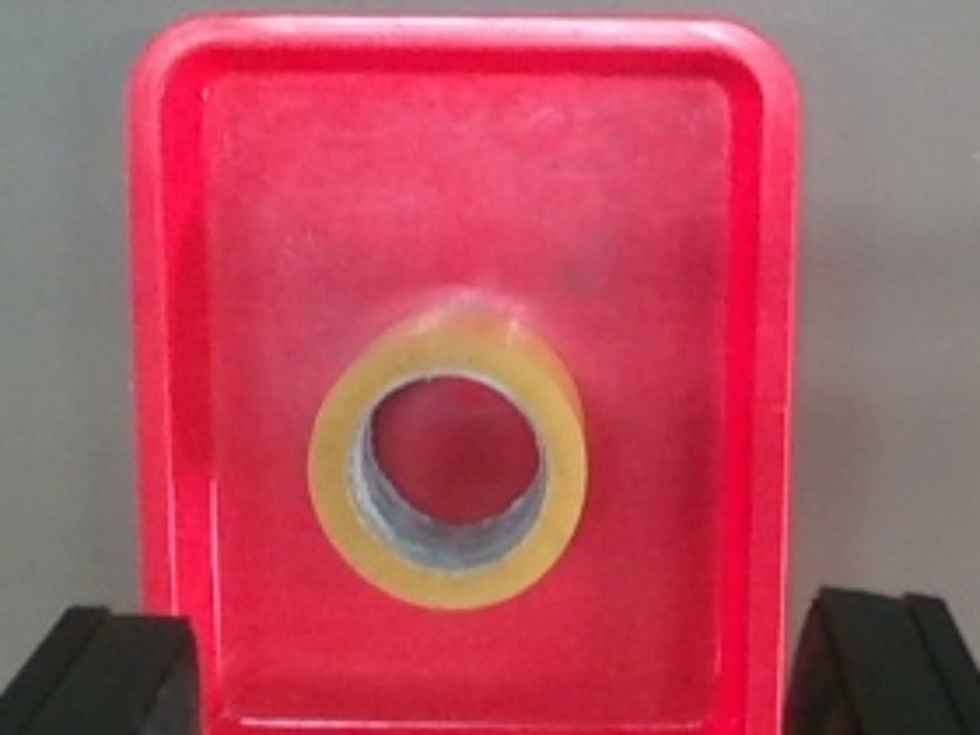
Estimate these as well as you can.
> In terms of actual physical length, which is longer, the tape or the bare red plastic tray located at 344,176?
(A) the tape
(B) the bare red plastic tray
B
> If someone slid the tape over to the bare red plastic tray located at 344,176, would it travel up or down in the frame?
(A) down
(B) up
B
